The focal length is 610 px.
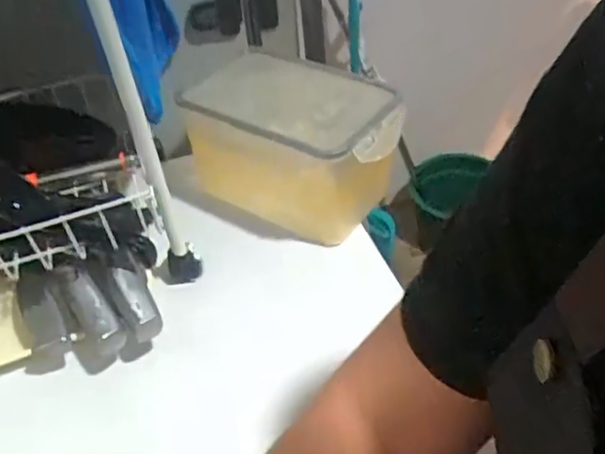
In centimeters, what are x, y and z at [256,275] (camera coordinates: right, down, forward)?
(-4.8, 5.1, 62.9)

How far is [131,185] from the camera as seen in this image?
22.52 inches

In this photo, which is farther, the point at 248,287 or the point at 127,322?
the point at 248,287

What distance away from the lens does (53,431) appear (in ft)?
1.960

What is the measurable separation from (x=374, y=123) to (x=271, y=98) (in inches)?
3.98

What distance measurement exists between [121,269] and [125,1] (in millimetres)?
242

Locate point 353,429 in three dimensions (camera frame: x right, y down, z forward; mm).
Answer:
(26, 101, 301)

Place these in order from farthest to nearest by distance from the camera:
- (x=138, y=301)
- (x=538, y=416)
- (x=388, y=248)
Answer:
(x=388, y=248), (x=138, y=301), (x=538, y=416)

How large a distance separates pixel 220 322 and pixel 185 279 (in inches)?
4.42

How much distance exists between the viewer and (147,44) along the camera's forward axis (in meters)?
0.629

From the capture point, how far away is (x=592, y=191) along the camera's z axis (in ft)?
0.849

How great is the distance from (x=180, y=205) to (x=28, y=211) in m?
0.153

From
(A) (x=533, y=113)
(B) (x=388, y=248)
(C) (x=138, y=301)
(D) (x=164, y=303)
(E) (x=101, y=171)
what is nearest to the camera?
(A) (x=533, y=113)

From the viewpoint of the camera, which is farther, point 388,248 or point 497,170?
point 388,248

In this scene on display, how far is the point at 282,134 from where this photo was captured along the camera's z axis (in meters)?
0.506

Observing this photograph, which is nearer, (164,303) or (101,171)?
(101,171)

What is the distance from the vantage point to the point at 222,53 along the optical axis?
681mm

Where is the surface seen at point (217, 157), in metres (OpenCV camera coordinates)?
(-0.084, -0.069, 0.602)

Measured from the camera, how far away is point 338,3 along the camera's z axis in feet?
4.830

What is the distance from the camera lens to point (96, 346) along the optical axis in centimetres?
46.8

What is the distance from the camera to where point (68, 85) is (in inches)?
23.31

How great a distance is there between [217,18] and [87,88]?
0.191 meters

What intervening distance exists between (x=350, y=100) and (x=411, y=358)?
0.296 m
